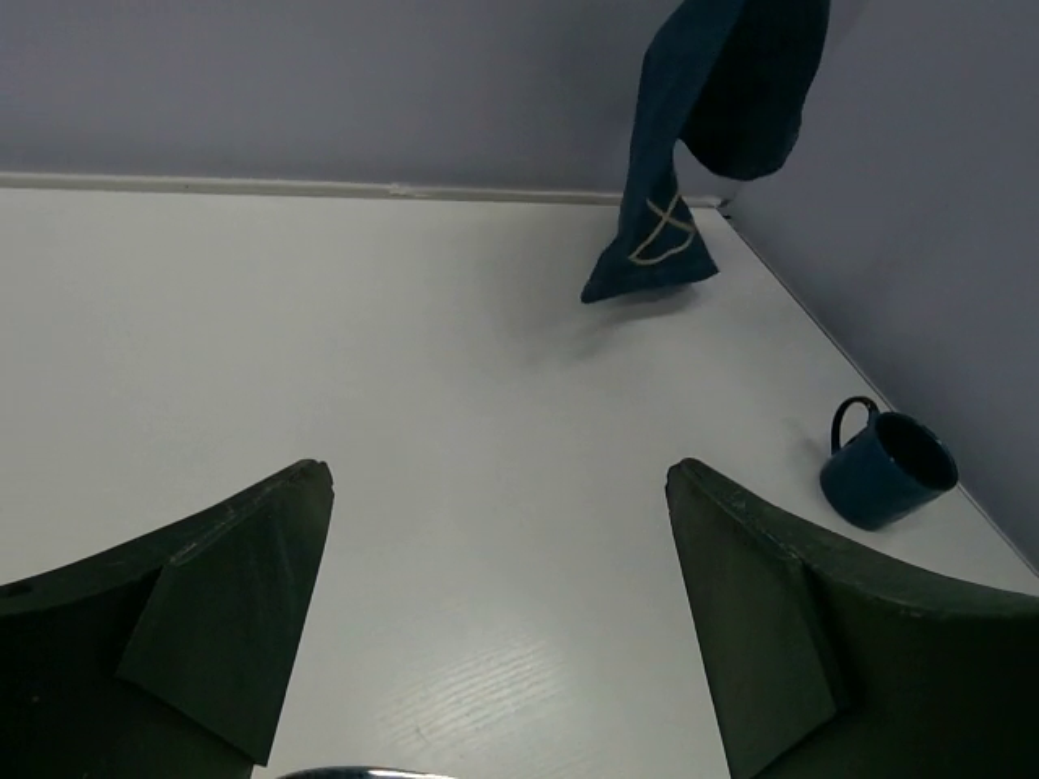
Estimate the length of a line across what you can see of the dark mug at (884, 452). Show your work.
Real size ≈ 11.3 cm
Opposite edges: (823, 489), (926, 428)
Size in pixels = √((926 - 823)² + (489 - 428)²) = 120 px
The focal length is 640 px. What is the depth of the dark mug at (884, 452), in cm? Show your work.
Depth = focal length · real size / size in pixels = 640 · 11.3 / 120 = 60.3 cm
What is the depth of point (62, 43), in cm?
49.1
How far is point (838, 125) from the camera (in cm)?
84.3
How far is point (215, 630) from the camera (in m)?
0.096
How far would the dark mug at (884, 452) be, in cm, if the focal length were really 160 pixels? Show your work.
Depth = focal length · real size / size in pixels = 160 · 11.3 / 120 = 15.1 cm
